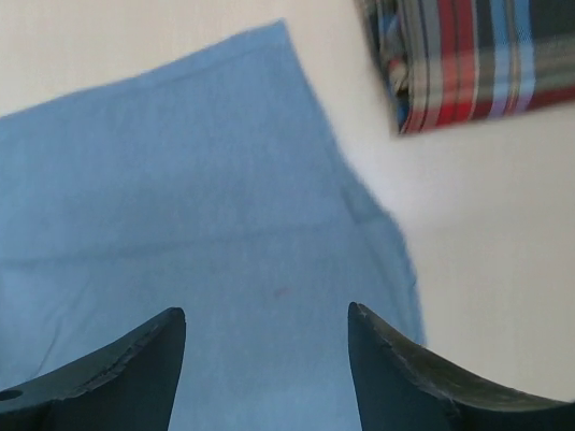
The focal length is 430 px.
### To drag the cloth located at (190, 185) toward the centre of the photo, which way should it be pulled, left or right?
A) left B) right
B)

### Want the cloth located at (190, 185) closer to the image centre? Push it from which side, right or left?
A) right B) left
B)

### To push the plaid shirt located at (458, 61) off the nearer of the photo's left and right edges, which side of it do I poke, left or right?
A) left B) right
A)

